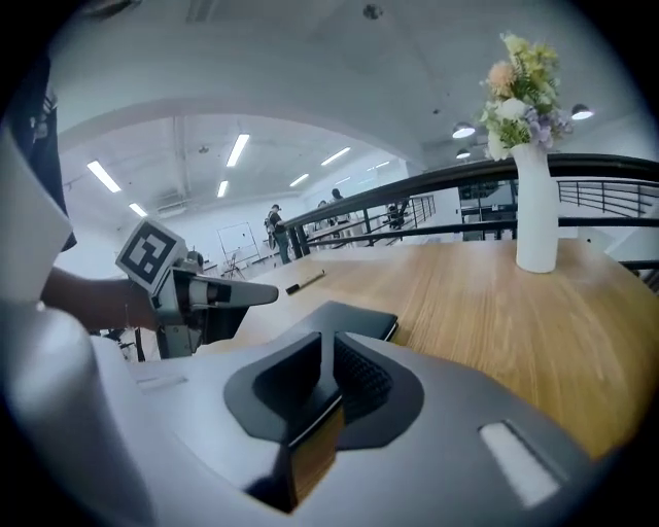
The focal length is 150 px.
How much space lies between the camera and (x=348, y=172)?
5.101m

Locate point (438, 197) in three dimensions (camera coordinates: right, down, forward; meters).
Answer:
(4.214, -2.330, 5.095)

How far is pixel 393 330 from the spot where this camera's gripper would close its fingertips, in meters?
0.134

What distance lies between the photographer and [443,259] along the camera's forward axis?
36.2 cm

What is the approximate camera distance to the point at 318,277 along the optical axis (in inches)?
19.73

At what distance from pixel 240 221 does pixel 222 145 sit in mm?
2702

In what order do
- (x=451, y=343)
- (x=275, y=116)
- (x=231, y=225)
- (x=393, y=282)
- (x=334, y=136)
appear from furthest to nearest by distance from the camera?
1. (x=231, y=225)
2. (x=334, y=136)
3. (x=275, y=116)
4. (x=393, y=282)
5. (x=451, y=343)

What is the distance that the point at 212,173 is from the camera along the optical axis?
3.441 m

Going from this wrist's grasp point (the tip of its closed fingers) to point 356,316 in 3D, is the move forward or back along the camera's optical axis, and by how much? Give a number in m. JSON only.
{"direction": "forward", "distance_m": 0.120}

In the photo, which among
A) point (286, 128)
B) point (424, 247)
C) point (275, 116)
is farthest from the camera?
point (286, 128)

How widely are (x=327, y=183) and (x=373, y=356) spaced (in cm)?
617.3

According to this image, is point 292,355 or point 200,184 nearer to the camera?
point 292,355

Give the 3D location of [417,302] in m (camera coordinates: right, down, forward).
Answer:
(0.153, 0.078, 0.243)

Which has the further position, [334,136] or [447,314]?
[334,136]

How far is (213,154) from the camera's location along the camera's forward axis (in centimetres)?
280.7

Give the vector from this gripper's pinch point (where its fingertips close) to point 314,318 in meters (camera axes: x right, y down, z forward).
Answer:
(-0.018, 0.050, 0.142)

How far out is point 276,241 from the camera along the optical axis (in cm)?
454.9

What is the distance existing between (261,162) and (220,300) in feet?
16.567

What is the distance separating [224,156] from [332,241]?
411.9cm

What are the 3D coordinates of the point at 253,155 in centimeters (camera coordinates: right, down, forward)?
(-202.5, -270.9, 348.6)

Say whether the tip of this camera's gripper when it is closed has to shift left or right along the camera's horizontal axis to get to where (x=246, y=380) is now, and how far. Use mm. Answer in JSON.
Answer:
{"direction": "left", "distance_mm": 26}

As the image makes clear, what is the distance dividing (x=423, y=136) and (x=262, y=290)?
5563 millimetres

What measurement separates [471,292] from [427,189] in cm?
51.3

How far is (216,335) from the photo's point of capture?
17.1cm

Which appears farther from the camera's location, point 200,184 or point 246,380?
point 200,184

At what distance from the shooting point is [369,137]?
88.75 inches

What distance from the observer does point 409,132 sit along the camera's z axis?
3155mm
